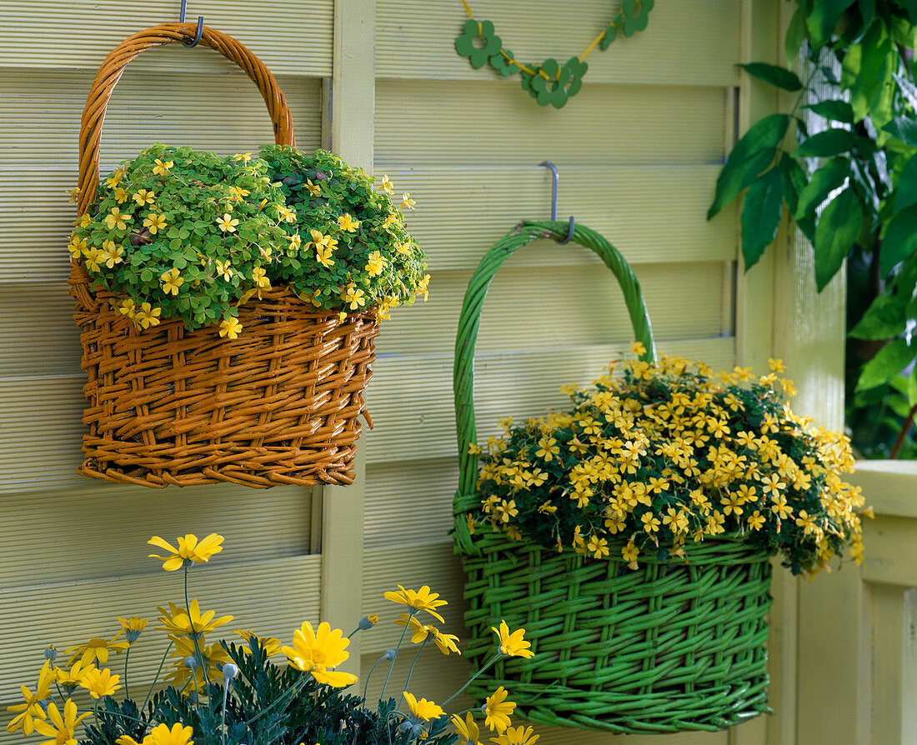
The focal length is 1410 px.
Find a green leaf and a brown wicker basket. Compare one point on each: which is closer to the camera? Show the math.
Green leaf: at (749, 158), depth: about 137.5 cm
Brown wicker basket: at (205, 372), depth: about 102.1 cm
Depths: 102.1 < 137.5
Answer: brown wicker basket
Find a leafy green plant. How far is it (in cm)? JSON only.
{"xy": [674, 469], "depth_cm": 116.5}
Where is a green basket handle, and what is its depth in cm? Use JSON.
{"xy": [471, 341], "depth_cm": 120.7}
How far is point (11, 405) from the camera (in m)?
1.126
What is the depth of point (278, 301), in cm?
103.0
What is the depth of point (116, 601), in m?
1.163
